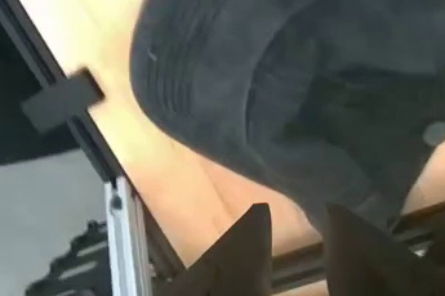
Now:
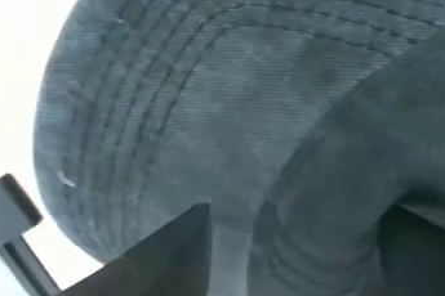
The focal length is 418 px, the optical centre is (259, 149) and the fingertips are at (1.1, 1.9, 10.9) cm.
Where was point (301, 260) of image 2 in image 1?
[283, 81]
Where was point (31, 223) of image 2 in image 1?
[98, 99]
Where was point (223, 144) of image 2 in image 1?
[239, 35]
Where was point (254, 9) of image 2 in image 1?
out of view
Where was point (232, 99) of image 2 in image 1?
[245, 13]
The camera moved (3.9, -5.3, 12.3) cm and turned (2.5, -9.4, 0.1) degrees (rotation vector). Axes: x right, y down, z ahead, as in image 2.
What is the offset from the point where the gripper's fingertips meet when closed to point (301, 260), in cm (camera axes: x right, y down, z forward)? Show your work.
Same point in image 1: (283, 81)
Lens distortion: small
Without the rotation = (283, 81) rotated by (-2.5, 9.4, -0.1) degrees = (353, 98)
Disparity in y = 98 - 260 = -162 px
Pixels from centre = 98 - 149 = -51 px
Depth = (focal length × move down - pixels from centre × move ahead) / disparity = (418 × (-5.3) - (-51) × 12.3) / (-162) = (-2215.4 - (-627.3)) / (-162) = -1588.1 / (-162) = 9.8 cm
Right of the camera = (x - centre x) × depth / focal length = (301 - 259) × 9.8 / 418 = 1.0 cm
Down from the camera = (y - centre y) × depth / focal length = (260 - 149) × 9.8 / 418 = 2.6 cm
Offset = (right, down, depth) - fingertips = (1.0, 2.6, 9.8) - (1.1, 1.9, 10.9) = (-0.1, 0.7, -1.1) cm
Is that point where the fingertips would close? yes
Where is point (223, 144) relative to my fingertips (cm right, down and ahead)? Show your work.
Same point in image 1: (239, 35)
Lens distortion: small
Without the rotation = (239, 35) rotated by (-2.5, 9.4, -0.1) degrees = (307, 54)
Disparity in y = 54 - 144 = -90 px
Pixels from centre = 54 - 149 = -95 px
Depth = (focal length × move down - pixels from centre × move ahead) / disparity = (418 × (-5.3) - (-95) × 12.3) / (-90) = (-2215.4 - (-1168.5)) / (-90) = -1046.9 / (-90) = 11.6 cm
Right of the camera = (x - centre x) × depth / focal length = (223 - 259) × 11.6 / 418 = -1.0 cm
Down from the camera = (y - centre y) × depth / focal length = (144 - 149) × 11.6 / 418 = -0.1 cm
Offset = (right, down, depth) - fingertips = (-1.0, -0.1, 11.6) - (1.1, 1.9, 10.9) = (-2.1, -2.0, 0.7) cm
Is that point where the fingertips would close? maybe
